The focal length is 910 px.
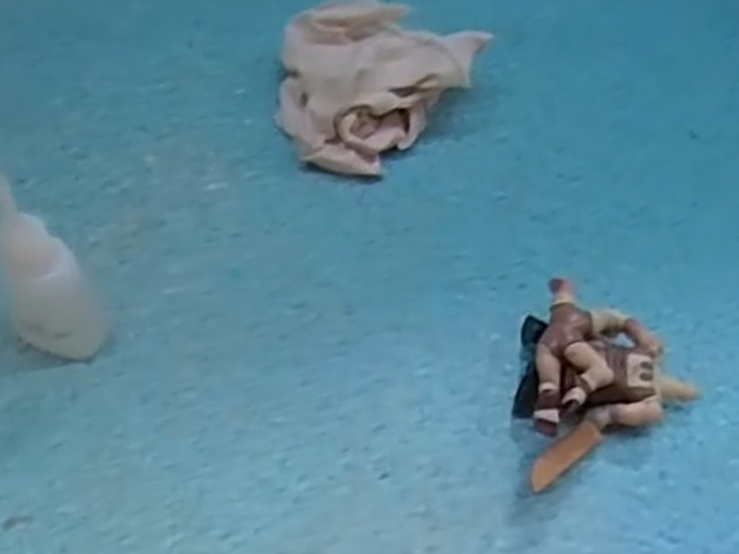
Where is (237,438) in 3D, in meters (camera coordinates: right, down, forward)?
(-0.046, 0.057, 0.314)

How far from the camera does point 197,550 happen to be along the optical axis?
0.291m

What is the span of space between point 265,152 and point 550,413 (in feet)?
0.544

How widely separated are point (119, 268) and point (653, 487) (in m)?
0.210

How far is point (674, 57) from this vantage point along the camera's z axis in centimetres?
42.5

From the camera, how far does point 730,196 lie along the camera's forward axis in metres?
0.383

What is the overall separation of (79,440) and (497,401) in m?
0.147

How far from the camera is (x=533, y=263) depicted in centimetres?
35.9

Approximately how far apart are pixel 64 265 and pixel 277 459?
0.097 meters

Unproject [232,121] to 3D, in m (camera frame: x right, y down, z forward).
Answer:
(-0.059, -0.067, 0.390)

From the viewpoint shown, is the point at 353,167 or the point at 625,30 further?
the point at 625,30

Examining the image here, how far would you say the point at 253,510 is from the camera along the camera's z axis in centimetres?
30.0

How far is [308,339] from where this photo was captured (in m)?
0.335

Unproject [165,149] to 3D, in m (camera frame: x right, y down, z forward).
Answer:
(-0.086, -0.054, 0.381)

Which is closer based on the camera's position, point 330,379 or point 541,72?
point 330,379

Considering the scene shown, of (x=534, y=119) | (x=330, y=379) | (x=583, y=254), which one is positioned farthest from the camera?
(x=534, y=119)

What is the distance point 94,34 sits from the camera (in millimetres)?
413

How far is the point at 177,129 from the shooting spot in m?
0.387

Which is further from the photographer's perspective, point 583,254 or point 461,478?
point 583,254

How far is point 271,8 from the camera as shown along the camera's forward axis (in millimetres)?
427

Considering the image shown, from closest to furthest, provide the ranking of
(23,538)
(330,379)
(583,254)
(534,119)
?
1. (23,538)
2. (330,379)
3. (583,254)
4. (534,119)

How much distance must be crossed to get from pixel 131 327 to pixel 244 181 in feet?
0.260
